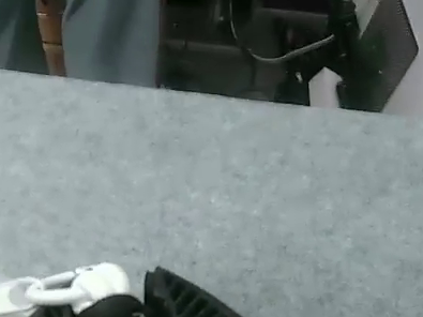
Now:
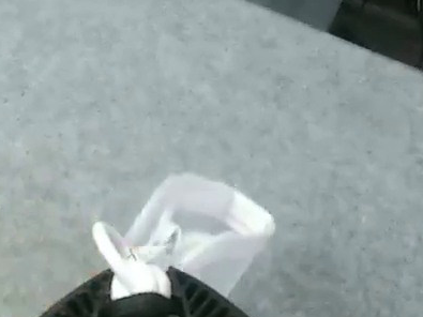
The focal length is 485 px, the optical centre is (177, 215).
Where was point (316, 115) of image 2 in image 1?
[118, 162]
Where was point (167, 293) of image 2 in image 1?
moved
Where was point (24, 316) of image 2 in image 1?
out of view
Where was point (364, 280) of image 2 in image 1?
hidden
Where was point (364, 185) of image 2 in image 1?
[178, 215]
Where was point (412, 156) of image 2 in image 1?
[216, 174]
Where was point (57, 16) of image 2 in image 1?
out of view
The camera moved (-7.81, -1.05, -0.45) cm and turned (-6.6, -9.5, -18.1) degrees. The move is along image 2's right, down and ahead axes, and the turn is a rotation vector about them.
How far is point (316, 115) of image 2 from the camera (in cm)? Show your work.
Same point in image 1: (118, 162)
Lens distortion: small
Without the rotation = (118, 162) rotated by (6.6, 9.5, 18.1) degrees = (226, 102)
Shift in x = 226 - 316 = -90 px
Pixels from centre = 226 - 177 = 49 px
Depth = (focal length * move right - pixels from centre * move ahead) / shift = (485 * (-7.81) - 49 * (-0.45)) / (-90) = (-3787.85 - (-22.05)) / (-90) = -3765.8 / (-90) = 41.8 cm
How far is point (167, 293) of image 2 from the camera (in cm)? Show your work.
Same point in image 1: it moved, so can't triangulate
Depth ~ 12.7 cm
